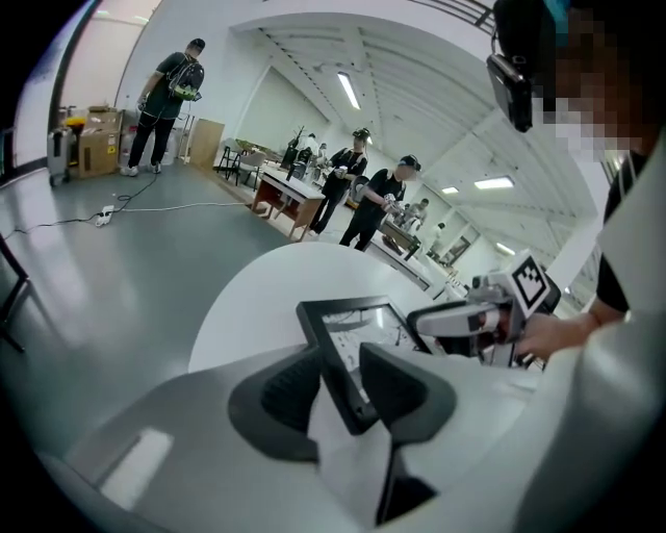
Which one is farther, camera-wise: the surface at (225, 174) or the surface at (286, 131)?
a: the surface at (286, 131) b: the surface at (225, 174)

a

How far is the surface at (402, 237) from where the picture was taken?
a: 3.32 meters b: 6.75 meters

a

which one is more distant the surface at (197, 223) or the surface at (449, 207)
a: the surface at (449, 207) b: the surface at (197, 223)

a

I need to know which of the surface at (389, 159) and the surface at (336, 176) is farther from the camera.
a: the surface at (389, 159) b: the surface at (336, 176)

a

